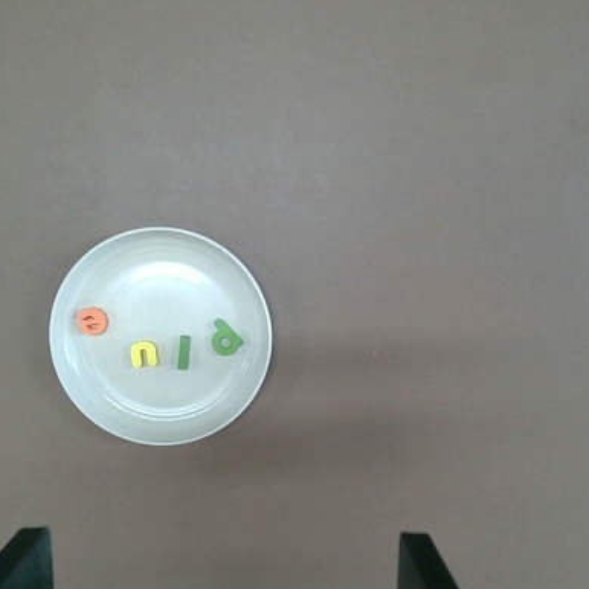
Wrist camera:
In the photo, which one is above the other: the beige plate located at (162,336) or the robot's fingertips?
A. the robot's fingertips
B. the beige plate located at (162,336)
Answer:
B
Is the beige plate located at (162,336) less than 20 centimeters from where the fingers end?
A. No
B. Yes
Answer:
A
